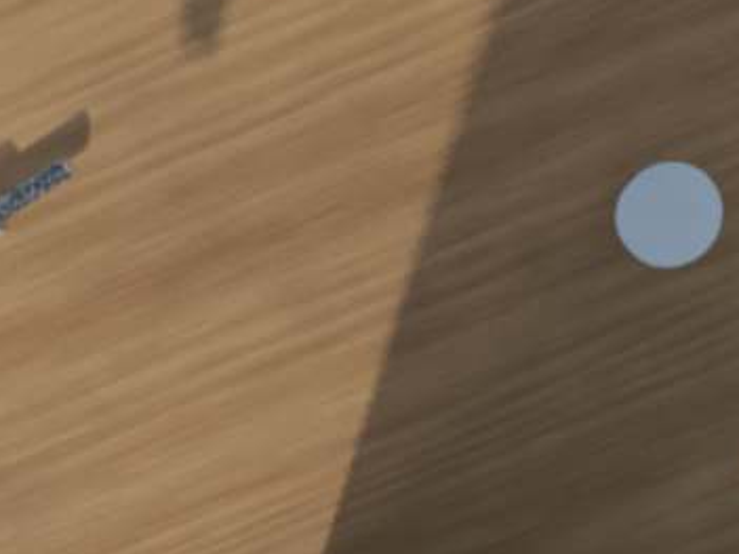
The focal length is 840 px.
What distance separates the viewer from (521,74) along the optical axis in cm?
15.8

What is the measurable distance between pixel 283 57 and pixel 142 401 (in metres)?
0.073

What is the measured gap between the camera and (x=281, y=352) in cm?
16.6

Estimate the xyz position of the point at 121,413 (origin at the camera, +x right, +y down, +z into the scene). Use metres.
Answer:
(-0.050, 0.028, 0.168)

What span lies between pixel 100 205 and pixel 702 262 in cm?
11.7

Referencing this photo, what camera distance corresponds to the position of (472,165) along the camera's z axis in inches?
6.32

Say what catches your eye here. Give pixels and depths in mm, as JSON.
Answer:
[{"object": "bolt", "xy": [17, 199], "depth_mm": 158}, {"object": "coin", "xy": [668, 213], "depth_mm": 159}]

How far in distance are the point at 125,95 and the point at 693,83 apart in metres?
0.107

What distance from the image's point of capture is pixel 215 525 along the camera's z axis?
6.73 inches

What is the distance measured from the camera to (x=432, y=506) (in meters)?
0.169

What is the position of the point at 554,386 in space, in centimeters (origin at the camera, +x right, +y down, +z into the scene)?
(3.7, 2.2, 16.5)

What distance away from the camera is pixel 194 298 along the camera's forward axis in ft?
0.541

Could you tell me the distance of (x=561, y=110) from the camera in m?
0.159

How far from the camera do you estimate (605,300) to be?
0.163 metres
